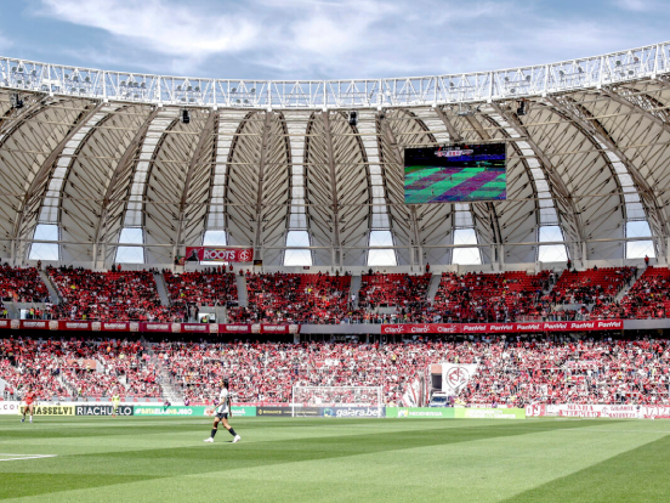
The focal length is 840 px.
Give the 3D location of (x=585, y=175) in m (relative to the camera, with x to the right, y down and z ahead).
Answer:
(21.56, -6.52, 74.56)

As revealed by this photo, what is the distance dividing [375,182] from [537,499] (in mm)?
67102

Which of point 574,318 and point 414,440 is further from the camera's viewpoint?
point 574,318

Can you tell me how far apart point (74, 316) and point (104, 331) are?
10.0ft

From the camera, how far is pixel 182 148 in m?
71.3

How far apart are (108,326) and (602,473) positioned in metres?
64.3

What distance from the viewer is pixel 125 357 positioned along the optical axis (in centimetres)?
7237

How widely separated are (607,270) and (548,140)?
18.0 m

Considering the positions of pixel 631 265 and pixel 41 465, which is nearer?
pixel 41 465

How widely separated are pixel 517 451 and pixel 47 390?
165 feet

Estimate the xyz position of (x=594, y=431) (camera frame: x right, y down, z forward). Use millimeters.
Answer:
(10477, 7318, 34752)

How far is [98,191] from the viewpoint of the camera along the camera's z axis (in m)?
75.7

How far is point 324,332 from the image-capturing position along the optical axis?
260ft

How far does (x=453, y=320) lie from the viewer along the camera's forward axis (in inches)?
3095

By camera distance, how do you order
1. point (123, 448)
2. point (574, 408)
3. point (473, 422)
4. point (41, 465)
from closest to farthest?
point (41, 465), point (123, 448), point (473, 422), point (574, 408)

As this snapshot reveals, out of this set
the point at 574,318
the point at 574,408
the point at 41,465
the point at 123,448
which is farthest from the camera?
the point at 574,318

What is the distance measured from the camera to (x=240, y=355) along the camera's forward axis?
74750 mm

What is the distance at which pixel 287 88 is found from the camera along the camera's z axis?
61.6 m

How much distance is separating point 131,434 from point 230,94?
3635cm

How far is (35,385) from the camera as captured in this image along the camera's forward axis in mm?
64334

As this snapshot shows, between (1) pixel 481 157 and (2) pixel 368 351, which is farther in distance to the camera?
(2) pixel 368 351

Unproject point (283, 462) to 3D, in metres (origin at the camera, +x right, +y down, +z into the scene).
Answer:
(-1.14, 4.67, 18.52)

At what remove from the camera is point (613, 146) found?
212 ft
